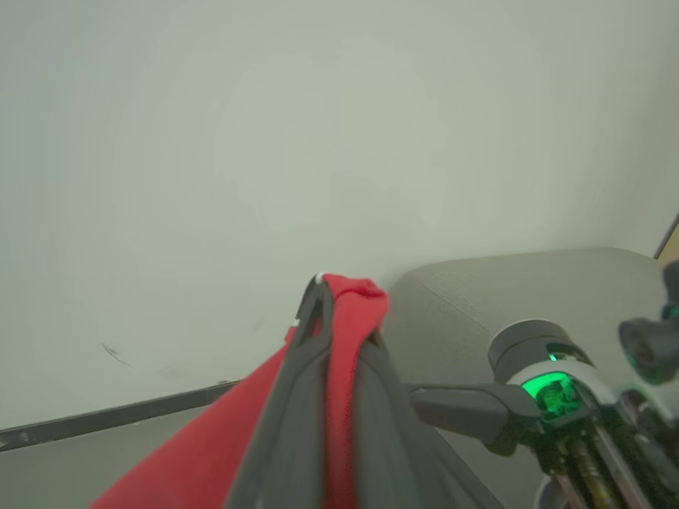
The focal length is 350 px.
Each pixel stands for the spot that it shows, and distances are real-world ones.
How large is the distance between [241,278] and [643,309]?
727 mm

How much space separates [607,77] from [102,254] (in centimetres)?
116.9

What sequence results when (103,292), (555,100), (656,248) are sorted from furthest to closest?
(656,248)
(555,100)
(103,292)

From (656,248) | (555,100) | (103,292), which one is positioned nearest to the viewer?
(103,292)

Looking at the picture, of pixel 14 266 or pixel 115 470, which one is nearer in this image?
pixel 14 266

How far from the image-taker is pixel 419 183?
0.71 metres

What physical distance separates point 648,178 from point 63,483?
1775 millimetres

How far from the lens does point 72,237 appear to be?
474mm

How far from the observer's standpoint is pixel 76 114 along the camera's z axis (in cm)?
41.5

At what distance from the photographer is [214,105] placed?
18.94 inches

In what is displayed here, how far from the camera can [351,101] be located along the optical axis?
22.32 inches

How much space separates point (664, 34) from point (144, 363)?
4.904ft

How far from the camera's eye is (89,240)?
0.49 meters

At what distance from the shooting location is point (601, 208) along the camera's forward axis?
1.11m

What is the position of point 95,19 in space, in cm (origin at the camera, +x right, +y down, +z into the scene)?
(-28.5, -27.5, 38.2)

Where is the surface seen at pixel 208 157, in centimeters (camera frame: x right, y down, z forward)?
(-19.4, -14.4, 50.8)

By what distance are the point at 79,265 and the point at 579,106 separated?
1100 mm

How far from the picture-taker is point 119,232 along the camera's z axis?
499mm

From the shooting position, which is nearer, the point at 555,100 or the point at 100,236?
the point at 100,236

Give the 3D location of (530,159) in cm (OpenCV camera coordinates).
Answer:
(46.4, -23.2, 82.9)

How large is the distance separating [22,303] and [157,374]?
0.25 m

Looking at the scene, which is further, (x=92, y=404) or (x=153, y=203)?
(x=92, y=404)

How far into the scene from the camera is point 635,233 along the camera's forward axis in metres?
1.33
